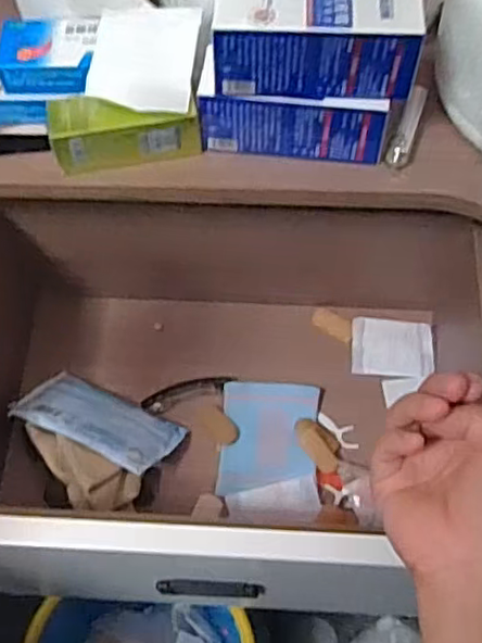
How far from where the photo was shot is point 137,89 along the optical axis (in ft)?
1.691

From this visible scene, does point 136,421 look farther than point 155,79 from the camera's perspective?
Yes

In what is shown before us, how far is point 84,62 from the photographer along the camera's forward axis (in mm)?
536

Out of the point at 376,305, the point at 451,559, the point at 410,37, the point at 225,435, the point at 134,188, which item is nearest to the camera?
the point at 451,559

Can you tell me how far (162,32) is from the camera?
543 mm

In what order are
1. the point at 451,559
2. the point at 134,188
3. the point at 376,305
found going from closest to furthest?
1. the point at 451,559
2. the point at 134,188
3. the point at 376,305

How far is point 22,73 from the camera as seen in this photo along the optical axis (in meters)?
0.542

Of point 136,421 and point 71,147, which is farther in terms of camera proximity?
point 136,421

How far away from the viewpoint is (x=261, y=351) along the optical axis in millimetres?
706

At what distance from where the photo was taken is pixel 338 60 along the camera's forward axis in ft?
1.592

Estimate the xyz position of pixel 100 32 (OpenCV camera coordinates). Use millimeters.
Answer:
(-105, -212, 550)

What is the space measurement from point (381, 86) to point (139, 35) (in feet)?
0.601

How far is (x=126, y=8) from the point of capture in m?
0.554

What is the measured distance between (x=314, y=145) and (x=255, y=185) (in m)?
0.059

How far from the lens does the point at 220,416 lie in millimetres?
655

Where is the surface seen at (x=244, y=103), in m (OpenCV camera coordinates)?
(0.003, -0.152, 0.518)

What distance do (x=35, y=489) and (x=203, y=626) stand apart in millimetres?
215

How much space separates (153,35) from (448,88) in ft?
0.732

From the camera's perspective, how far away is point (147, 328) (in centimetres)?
71.6

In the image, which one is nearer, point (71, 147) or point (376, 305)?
point (71, 147)

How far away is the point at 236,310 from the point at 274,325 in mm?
44

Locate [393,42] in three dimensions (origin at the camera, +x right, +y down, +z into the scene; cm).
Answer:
(9.8, -17.6, 47.5)

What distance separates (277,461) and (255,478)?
0.086 feet
